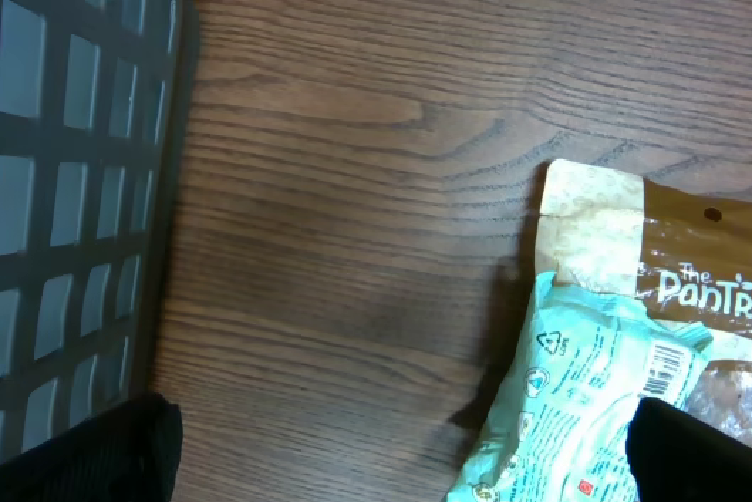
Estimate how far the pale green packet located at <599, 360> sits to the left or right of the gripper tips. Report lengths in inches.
My estimate is 3.2 in right.

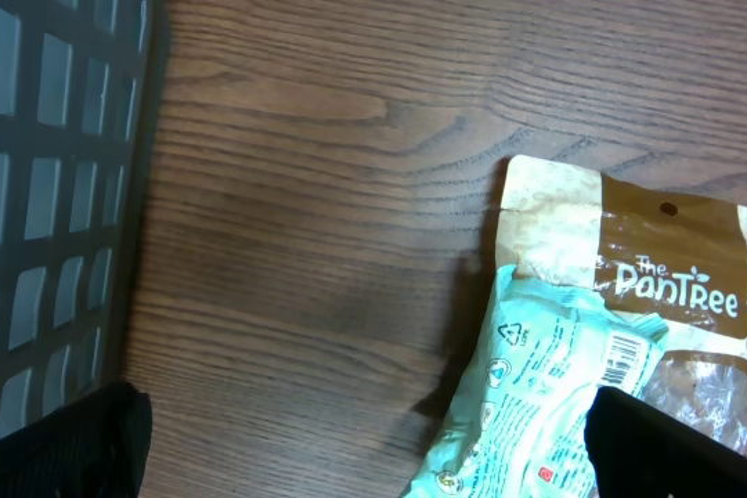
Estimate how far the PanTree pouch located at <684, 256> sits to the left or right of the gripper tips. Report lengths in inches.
My estimate is 5.7 in right.

